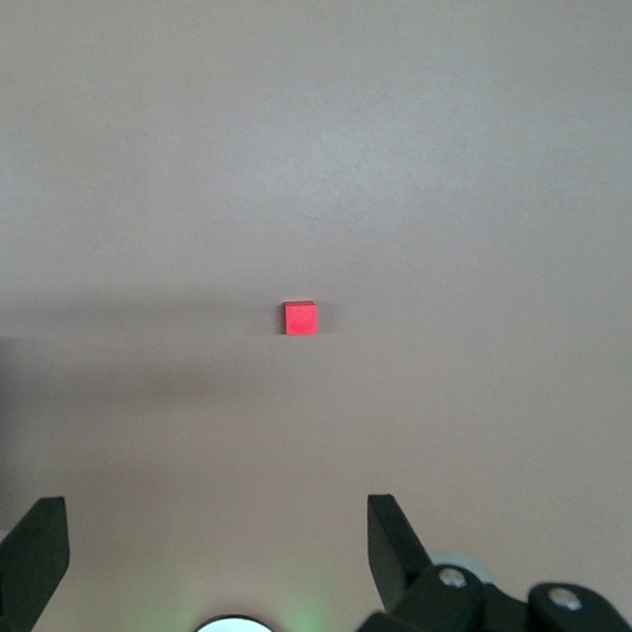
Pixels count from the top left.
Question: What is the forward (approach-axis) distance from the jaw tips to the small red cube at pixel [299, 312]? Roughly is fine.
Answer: 0.43 metres

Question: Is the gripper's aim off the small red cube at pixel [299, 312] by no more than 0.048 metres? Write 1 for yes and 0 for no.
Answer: 0

